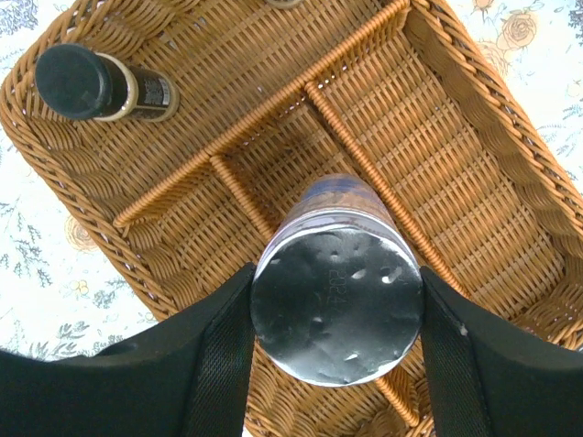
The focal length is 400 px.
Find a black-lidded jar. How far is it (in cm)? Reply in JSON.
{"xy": [92, 88], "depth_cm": 21.7}
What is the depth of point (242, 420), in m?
0.110
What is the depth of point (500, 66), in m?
0.322
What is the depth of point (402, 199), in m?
0.329
